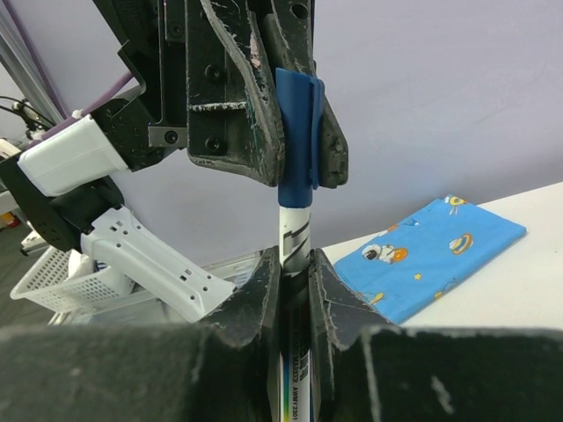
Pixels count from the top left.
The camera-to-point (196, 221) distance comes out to 79 centimeters.
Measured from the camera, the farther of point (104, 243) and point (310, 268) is point (104, 243).
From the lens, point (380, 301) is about 58 centimeters away.
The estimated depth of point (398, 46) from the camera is 60 centimeters.
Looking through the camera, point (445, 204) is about 71 centimeters away.
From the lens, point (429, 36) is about 59 centimeters away.
